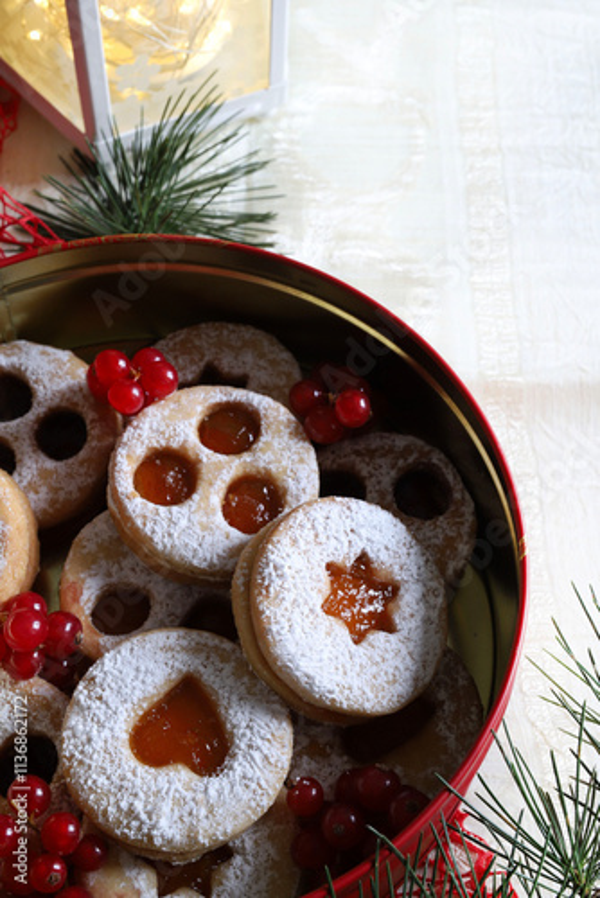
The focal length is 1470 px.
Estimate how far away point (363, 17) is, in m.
0.543
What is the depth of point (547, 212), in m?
0.510
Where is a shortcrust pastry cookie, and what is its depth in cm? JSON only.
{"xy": [175, 744], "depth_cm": 36.3}
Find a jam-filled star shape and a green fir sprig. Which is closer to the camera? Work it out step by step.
Jam-filled star shape: pixel (360, 598), depth: about 37.9 cm
Green fir sprig: pixel (164, 180), depth: about 45.7 cm
Depths: 37.9 < 45.7
Closer to the camera: jam-filled star shape
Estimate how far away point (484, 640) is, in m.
0.396
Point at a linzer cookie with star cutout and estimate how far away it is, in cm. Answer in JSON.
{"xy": [344, 609], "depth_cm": 37.7}
